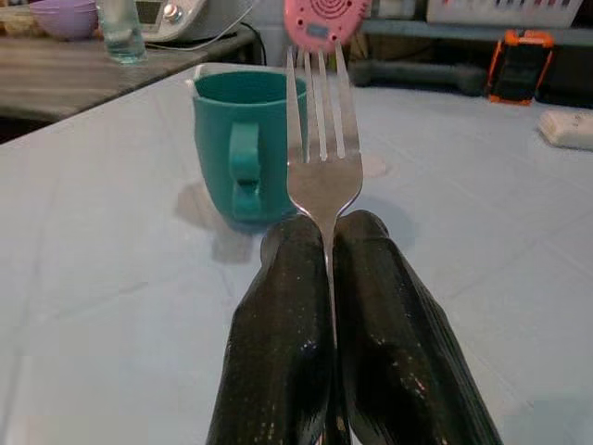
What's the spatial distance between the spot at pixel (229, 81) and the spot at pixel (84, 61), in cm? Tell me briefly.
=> It comes to 64 centimetres.
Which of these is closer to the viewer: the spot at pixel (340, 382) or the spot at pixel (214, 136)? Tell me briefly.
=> That would be the spot at pixel (340, 382).
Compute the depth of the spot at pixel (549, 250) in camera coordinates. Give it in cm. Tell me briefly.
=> Close to 26 centimetres.
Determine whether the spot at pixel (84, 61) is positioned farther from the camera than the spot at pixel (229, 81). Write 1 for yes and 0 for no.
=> 1
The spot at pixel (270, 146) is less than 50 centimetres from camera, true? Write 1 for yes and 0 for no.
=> 1
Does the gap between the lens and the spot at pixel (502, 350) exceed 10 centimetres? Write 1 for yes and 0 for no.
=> 1
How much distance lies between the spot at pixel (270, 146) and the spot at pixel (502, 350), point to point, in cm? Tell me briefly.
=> Close to 17 centimetres.
